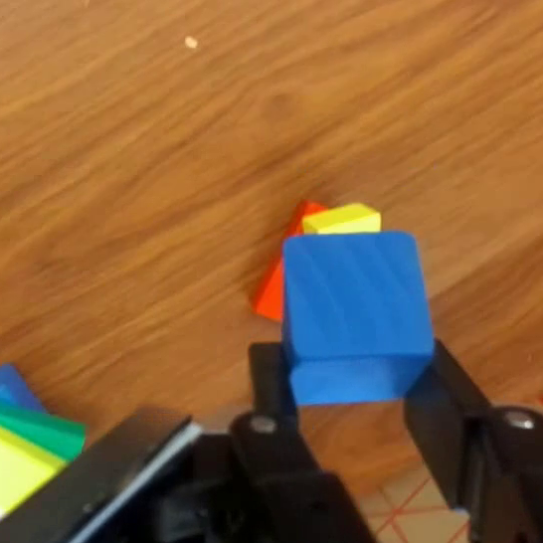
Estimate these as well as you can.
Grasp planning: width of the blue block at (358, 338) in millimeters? In reality, the blue block at (358, 338) is 32 millimeters wide.
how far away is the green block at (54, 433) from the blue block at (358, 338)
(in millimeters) The distance from the blue block at (358, 338) to the green block at (54, 433) is 203 millimeters.
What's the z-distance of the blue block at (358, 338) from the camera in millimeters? The blue block at (358, 338) appears at a camera distance of 160 millimeters.
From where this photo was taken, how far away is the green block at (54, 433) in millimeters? The depth of the green block at (54, 433) is 325 millimeters.
